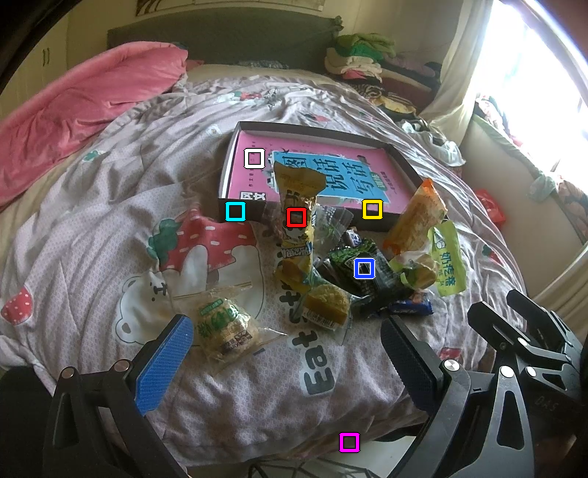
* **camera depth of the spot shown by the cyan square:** 0.221 m
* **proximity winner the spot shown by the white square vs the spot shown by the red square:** The spot shown by the red square
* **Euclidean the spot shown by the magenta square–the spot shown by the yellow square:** 0.279 m
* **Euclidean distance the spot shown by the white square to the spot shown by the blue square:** 0.234 m
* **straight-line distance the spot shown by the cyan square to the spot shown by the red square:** 0.090 m
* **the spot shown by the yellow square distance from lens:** 0.288 m
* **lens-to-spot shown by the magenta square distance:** 0.151 m
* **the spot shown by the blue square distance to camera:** 0.190 m
